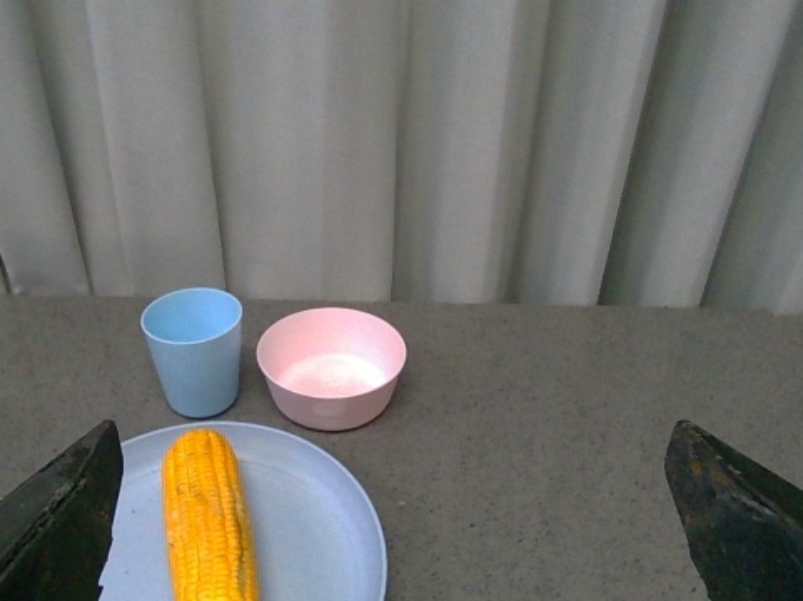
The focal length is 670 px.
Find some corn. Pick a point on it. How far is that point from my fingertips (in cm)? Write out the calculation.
Where the fingertips would meet: pixel (379, 437), depth ~ 10.0 cm
Corn: pixel (209, 521), depth ~ 38.4 cm
Ahead = object depth - fingertip depth = 38.4 - 10.0 = 28.4 cm
Right of the fingertips ~ -7.6 cm
Down from the fingertips ~ 11.3 cm
Distance = sqrt(ahead**2 + right**2 + down**2) = sqrt(28.4**2 + (-7.6)**2 + 11.3**2) = 31.5 cm
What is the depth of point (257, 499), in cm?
44.8
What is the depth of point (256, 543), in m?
0.419
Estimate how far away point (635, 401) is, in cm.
54.5
